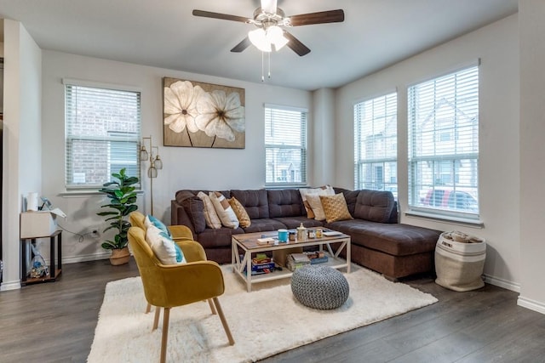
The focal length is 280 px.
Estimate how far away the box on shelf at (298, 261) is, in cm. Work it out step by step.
Opposite edges: (287, 262), (310, 262)
True size ≈ 25.3 cm
Size in pixels = 310 - 287 = 23 px
Distance = focal length × true size / size in pixels = 280 × 25.3 / 23 = 308.0 cm
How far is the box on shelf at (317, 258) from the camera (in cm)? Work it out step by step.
Opposite edges: (308, 258), (327, 256)
True size ≈ 23.0 cm
Size in pixels = √((327 - 308)² + (258 - 256)²) = 19 px
Distance = focal length × true size / size in pixels = 280 × 23.0 / 19 = 338.9 cm
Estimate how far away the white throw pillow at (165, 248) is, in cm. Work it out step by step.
Opposite edges: (147, 227), (179, 264)
True size ≈ 31.0 cm
Size in pixels = √((179 - 147)² + (264 - 227)²) = 49 px
Distance = focal length × true size / size in pixels = 280 × 31.0 / 49 = 177.1 cm
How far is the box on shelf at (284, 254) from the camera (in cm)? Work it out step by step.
Opposite edges: (272, 255), (302, 251)
True size ≈ 34.9 cm
Size in pixels = √((302 - 272)² + (255 - 251)²) = 30 px
Distance = focal length × true size / size in pixels = 280 × 34.9 / 30 = 325.7 cm
